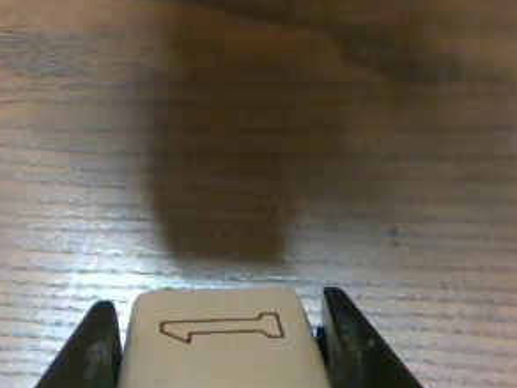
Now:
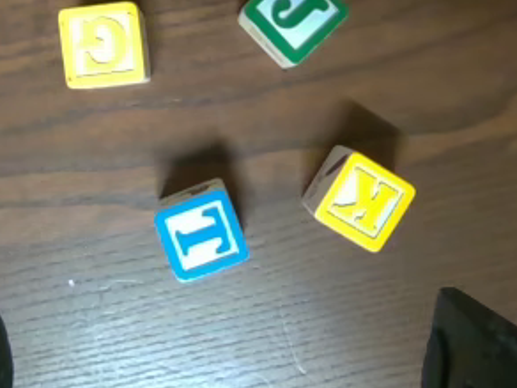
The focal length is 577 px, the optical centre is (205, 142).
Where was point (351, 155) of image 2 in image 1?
out of view
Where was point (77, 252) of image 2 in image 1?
out of view
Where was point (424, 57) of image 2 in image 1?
out of view
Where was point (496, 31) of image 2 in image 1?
out of view
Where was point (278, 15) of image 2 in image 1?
out of view
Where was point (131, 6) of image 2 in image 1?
out of view
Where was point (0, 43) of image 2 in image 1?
out of view
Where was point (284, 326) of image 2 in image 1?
out of view
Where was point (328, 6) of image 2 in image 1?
out of view
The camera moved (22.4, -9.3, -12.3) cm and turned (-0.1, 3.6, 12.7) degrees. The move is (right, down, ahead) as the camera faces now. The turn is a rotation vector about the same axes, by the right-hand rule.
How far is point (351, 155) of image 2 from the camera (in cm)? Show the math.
Same point in image 1: out of view, so can't triangulate
Depth ~ 22.1 cm
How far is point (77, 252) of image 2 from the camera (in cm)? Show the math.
Same point in image 1: out of view, so can't triangulate
Depth ~ 25.5 cm
